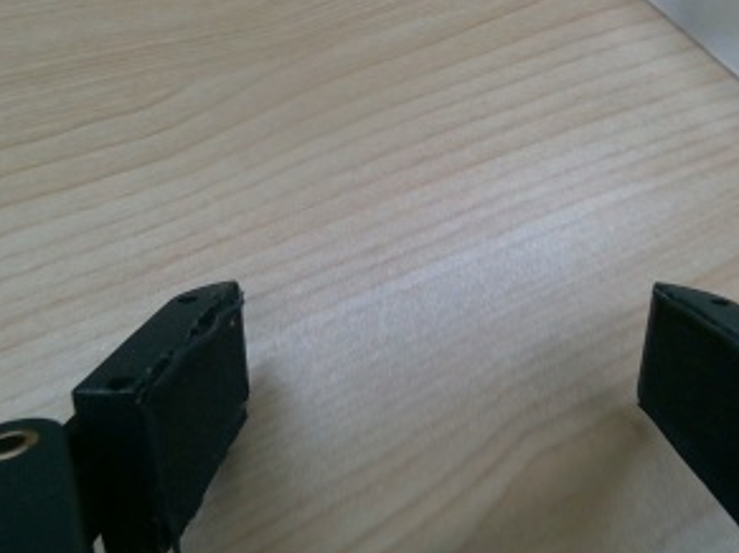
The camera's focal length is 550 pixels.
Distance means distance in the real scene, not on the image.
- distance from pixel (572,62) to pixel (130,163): 12.1 cm.
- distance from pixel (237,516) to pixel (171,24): 13.5 cm.
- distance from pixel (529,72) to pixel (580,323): 7.7 cm.
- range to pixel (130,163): 13.4 cm.
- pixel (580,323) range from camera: 11.3 cm.
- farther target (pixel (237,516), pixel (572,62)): Pixel (572,62).
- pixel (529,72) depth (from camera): 15.2 cm.
